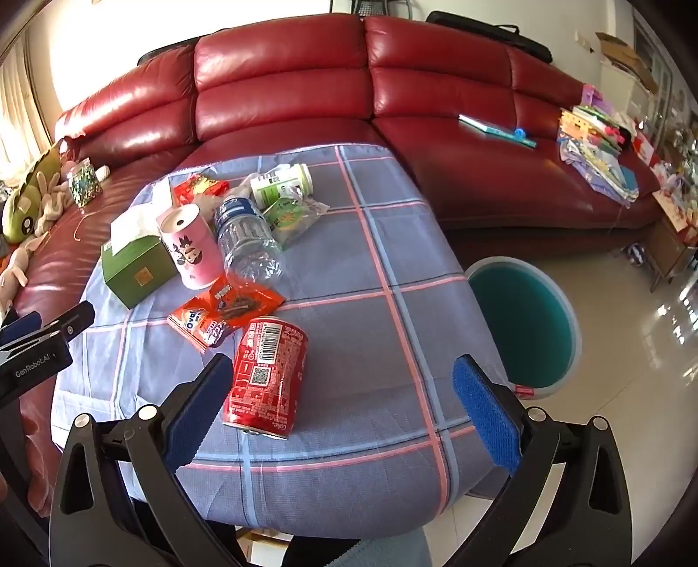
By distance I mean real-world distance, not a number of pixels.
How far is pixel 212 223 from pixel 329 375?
250 millimetres

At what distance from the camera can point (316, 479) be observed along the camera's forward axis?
0.18 m

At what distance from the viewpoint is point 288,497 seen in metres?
0.16

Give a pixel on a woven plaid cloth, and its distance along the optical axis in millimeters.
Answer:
(349, 331), 261 millimeters

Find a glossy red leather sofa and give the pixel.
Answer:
(279, 73)

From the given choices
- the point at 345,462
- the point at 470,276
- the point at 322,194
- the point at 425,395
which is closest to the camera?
the point at 345,462

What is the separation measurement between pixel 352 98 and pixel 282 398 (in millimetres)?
1035

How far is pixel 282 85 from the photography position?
2.601 ft

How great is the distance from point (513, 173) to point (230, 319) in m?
0.80

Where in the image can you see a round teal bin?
(523, 322)

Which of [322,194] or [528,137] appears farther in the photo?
[528,137]

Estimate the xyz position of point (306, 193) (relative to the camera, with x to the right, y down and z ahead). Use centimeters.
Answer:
(-4.8, -12.5, 35.6)

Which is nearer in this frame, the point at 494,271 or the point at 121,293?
the point at 121,293

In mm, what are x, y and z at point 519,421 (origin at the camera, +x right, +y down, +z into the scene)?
(55, 42, 61)

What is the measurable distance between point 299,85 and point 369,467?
1.10 m

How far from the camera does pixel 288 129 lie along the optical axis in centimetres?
78.6

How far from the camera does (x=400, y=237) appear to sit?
1.114 feet

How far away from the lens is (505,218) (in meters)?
0.61

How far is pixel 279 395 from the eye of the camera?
7.02 inches

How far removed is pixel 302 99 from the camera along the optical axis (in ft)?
2.69
